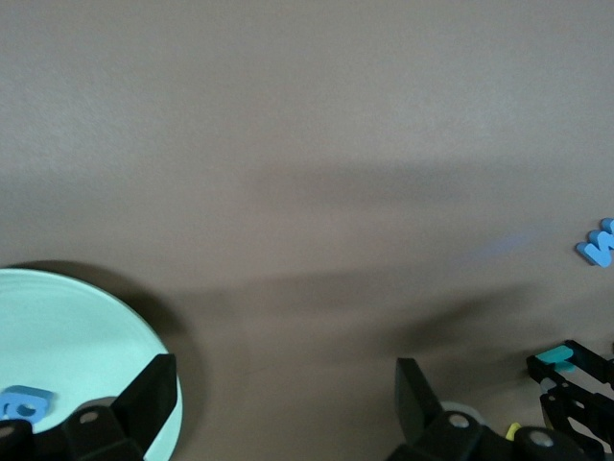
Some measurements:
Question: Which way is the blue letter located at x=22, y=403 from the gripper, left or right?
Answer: For the blue letter located at x=22, y=403, it's left.

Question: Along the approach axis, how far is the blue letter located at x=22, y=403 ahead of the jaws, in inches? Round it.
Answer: The blue letter located at x=22, y=403 is 3 in ahead.

